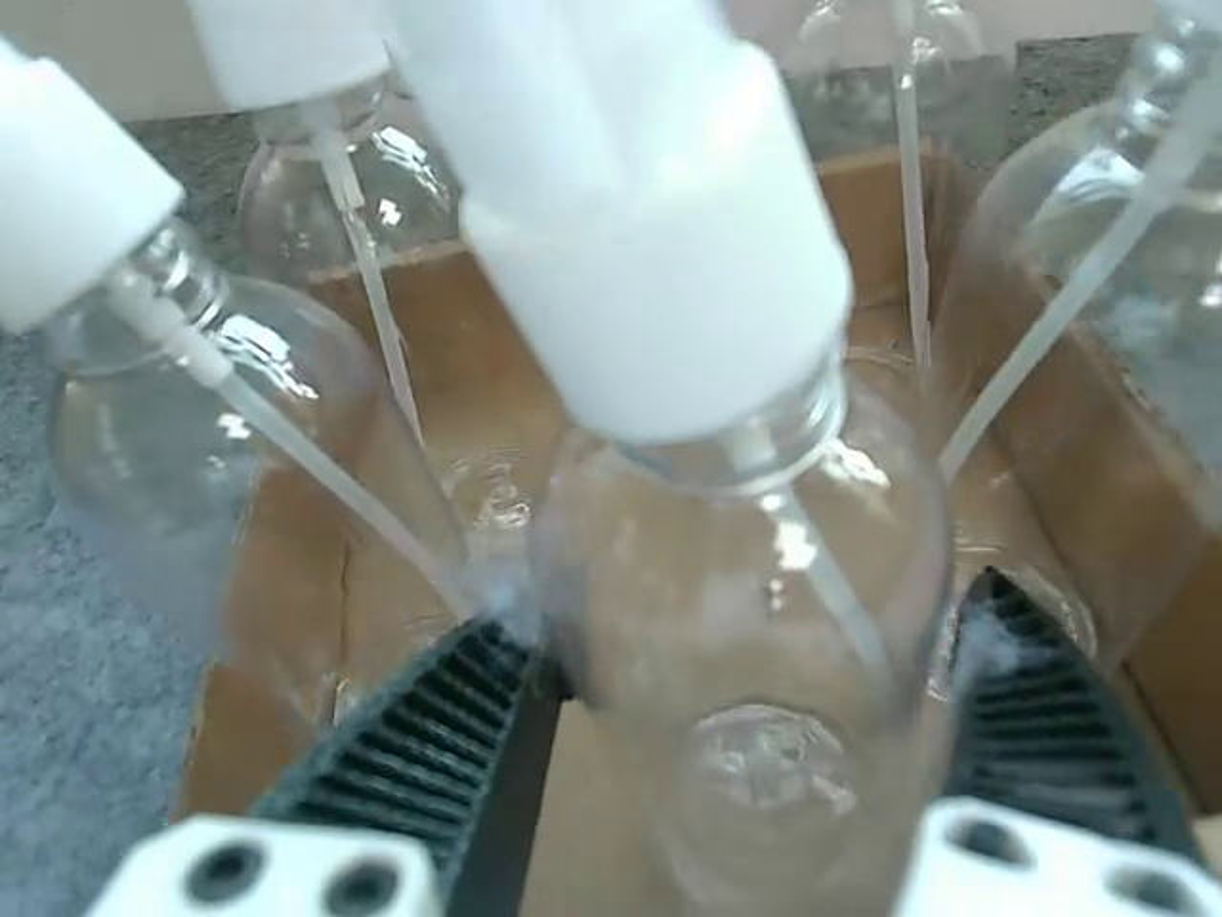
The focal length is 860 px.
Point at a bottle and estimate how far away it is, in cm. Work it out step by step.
Pixel: (210, 524)
Edge pixels: (53, 469), (285, 289)
Span in the image = sqrt((285 - 53)**2 + (469 - 289)**2) = 294 px
True span ~ 3.5 cm
Depth = focal length * true span / span in the image = 860 * 3.5 / 294 = 10.2 cm
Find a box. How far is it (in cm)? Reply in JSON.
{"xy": [592, 868], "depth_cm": 14.6}
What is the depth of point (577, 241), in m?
0.055
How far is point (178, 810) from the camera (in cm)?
12.5
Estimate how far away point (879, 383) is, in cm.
20.3
